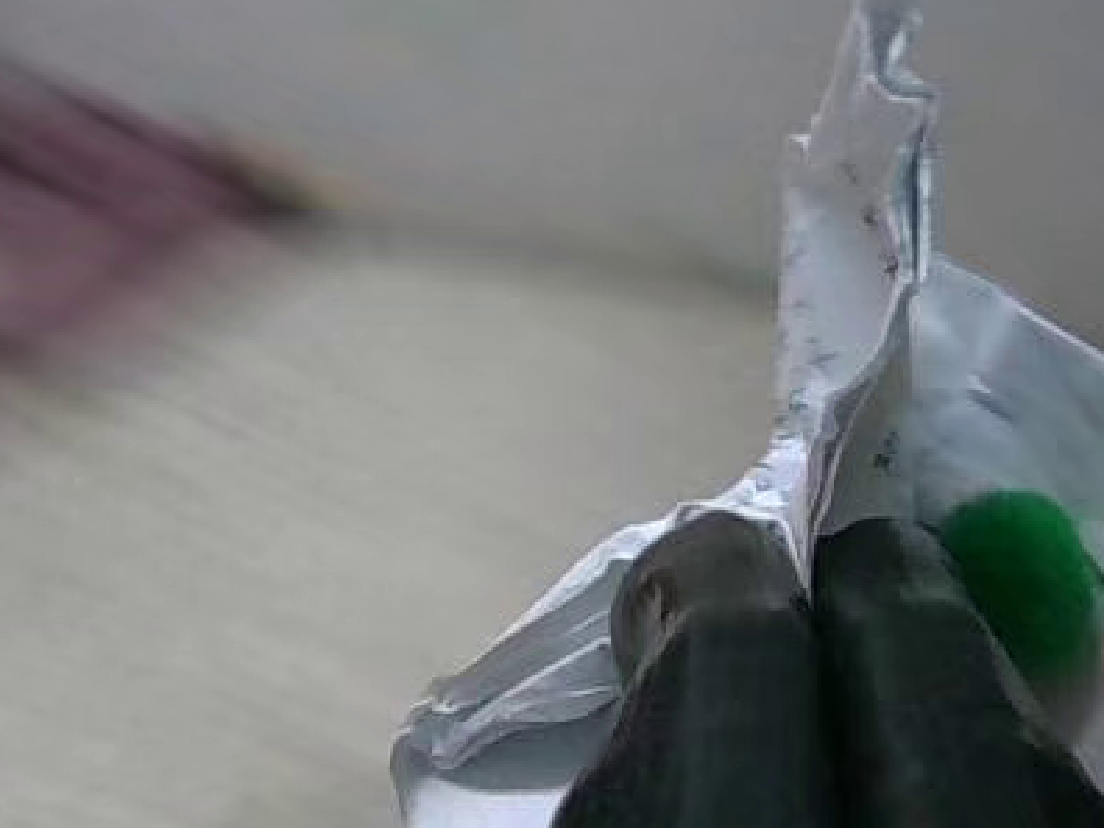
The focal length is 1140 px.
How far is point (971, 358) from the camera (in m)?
0.122
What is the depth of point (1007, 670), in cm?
7.5
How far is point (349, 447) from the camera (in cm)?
92.8
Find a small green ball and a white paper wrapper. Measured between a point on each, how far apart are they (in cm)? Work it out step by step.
Small green ball: at (1013, 542), depth ≈ 11.4 cm
White paper wrapper: at (932, 394), depth ≈ 12.2 cm
Offset across the image ≈ 1.7 cm
Depth offset = 12.2 − 11.4 = 0.8 cm
Straight-line distance = √(offset across the image² + depth offset²) = √(1.7² + 0.8²) = 1.9 cm
